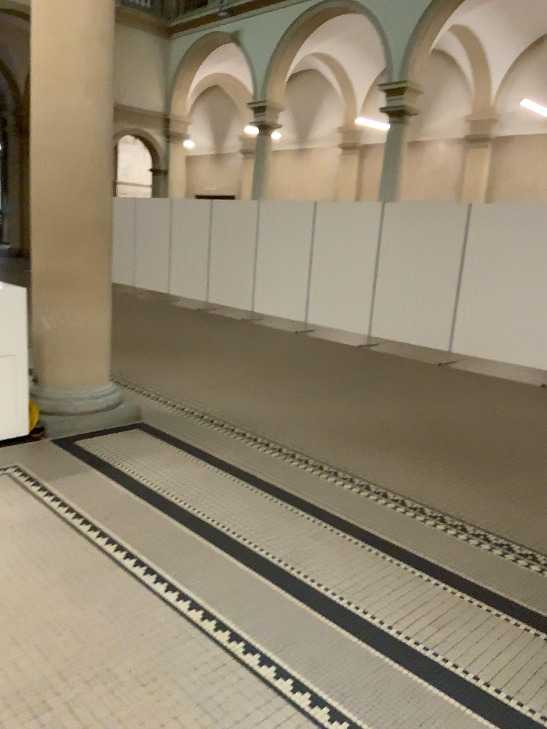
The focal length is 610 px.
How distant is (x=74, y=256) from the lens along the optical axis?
4082mm

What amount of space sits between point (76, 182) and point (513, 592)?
3445mm

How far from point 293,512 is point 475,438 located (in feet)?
6.52

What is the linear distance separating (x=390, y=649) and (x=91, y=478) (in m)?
1.97

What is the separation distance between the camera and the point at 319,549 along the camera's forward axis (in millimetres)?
2887

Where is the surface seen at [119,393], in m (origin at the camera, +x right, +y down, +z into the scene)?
(-1.20, 0.24, 4.71)

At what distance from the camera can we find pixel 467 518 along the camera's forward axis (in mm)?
3312

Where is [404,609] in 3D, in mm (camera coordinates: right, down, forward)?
(524, 997, 2459)

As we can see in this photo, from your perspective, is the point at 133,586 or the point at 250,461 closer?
the point at 133,586

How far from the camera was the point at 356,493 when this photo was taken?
359cm

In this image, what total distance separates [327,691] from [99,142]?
3.46m

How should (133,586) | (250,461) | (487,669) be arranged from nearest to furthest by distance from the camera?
(487,669) → (133,586) → (250,461)

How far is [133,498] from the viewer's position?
326 centimetres

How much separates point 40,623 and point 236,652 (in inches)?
28.9

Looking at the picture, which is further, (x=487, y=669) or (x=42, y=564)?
(x=42, y=564)

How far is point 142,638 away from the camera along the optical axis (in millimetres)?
2180

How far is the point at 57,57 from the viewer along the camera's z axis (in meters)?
3.81

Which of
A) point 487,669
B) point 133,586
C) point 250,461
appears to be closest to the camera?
point 487,669

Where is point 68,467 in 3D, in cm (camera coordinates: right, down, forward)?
(-122, 62, 361)

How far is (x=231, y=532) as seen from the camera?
2.97 m

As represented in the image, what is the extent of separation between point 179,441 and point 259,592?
72.2 inches

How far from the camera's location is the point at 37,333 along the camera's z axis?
4129 mm
